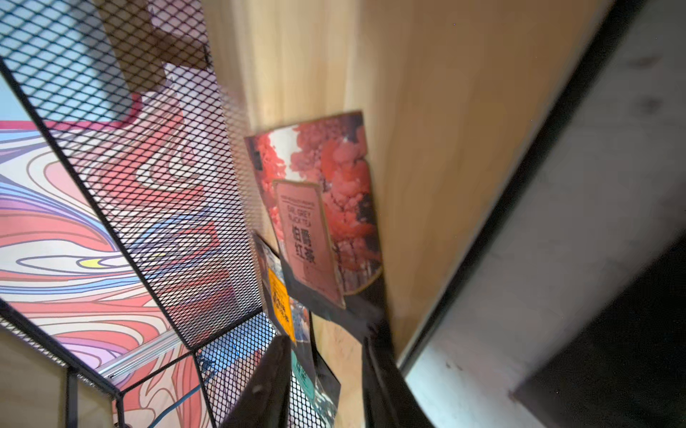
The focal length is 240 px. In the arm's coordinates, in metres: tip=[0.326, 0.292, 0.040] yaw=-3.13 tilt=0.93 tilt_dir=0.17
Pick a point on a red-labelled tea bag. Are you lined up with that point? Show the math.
Red-labelled tea bag: at (315, 215)
Spot straight below the gripper: (366, 325)
Offset right in the picture: about -0.032 m
Offset up in the picture: about 0.037 m
Picture right, in the arm's axes = (cos(yaw), sin(yaw)) = (cos(-3.13), sin(-3.13)) = (-1.000, -0.012)
Picture up, in the arm's axes = (-sin(yaw), cos(yaw)) = (0.012, -1.000)
Move = offset right * picture right + offset up * picture up = -0.032 * (-1.000, -0.012) + 0.037 * (0.012, -1.000) = (0.032, -0.037) m
Target = tip + move = (0.326, 0.292) + (0.032, -0.037) = (0.358, 0.255) m
Distance to move = sqrt(0.032^2 + (-0.037)^2) = 0.049 m
Lined up (within 0.02 m)? 0.049 >= 0.02, so no
